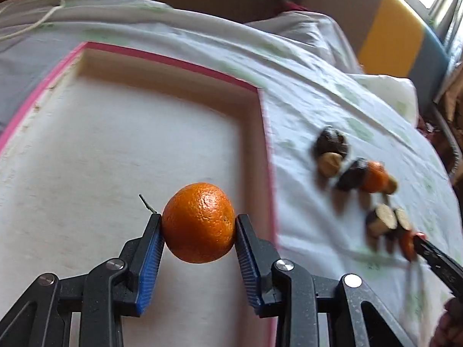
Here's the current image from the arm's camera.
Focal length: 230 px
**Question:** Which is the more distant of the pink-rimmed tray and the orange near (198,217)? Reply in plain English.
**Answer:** That's the pink-rimmed tray.

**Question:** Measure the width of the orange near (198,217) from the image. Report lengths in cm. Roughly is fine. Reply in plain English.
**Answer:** Approximately 3 cm.

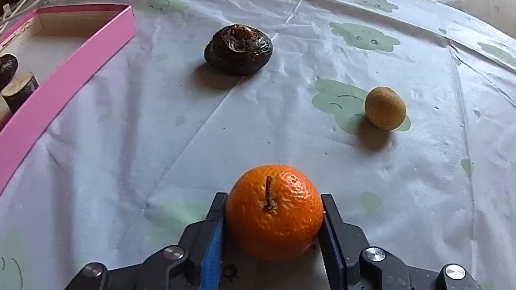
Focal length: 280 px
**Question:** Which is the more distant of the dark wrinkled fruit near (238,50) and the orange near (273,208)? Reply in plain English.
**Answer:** That's the dark wrinkled fruit.

